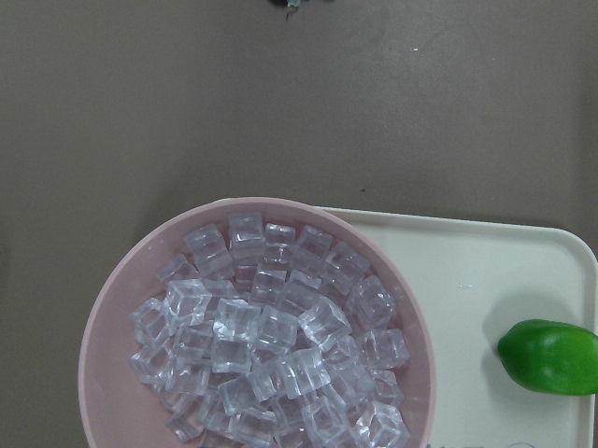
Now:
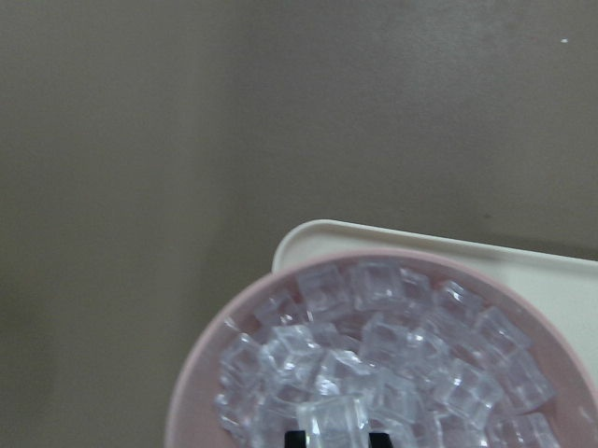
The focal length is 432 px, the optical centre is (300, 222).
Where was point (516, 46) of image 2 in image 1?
[378, 55]
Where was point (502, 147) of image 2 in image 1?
[371, 134]
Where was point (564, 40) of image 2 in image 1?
[415, 49]
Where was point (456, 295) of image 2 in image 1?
[315, 235]
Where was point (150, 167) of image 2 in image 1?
[87, 161]
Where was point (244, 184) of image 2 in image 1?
[165, 171]
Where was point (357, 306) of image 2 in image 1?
[242, 251]
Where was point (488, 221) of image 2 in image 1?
[363, 193]
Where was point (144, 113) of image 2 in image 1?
[82, 117]
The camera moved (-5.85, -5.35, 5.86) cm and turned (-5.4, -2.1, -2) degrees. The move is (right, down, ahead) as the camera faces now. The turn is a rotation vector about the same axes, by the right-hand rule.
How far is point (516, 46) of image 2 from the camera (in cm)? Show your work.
Same point in image 1: (378, 55)
Lens distortion: small
Without the rotation = (378, 55) rotated by (5.4, 2.1, 2) degrees = (405, 8)
Disparity in x = 405 - 516 = -111 px
Pixels from centre = 405 - 300 = 105 px
Depth = (focal length × move right - pixels from centre × move ahead) / disparity = (432 × (-5.85) - 105 × 5.86) / (-111) = (-2527.2 - 615.3) / (-111) = -3142.5 / (-111) = 28.3 cm
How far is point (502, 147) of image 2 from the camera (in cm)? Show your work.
Same point in image 1: (371, 134)
Lens distortion: small
Without the rotation = (371, 134) rotated by (5.4, 2.1, 2) degrees = (393, 93)
Disparity in x = 393 - 502 = -109 px
Pixels from centre = 393 - 300 = 93 px
Depth = (focal length × move right - pixels from centre × move ahead) / disparity = (432 × (-5.85) - 93 × 5.86) / (-109) = (-2527.2 - 544.98) / (-109) = -3072.18 / (-109) = 28.2 cm
